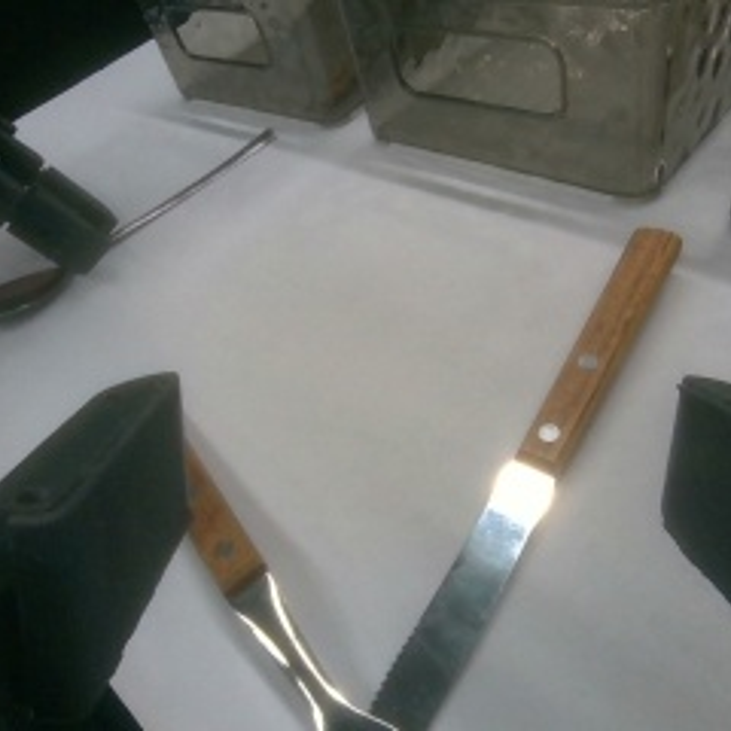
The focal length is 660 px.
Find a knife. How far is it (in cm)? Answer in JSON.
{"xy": [421, 677], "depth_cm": 15.9}
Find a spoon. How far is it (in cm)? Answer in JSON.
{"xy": [31, 290], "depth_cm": 31.1}
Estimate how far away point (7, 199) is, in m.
0.28
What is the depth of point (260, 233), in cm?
30.9
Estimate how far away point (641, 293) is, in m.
0.21
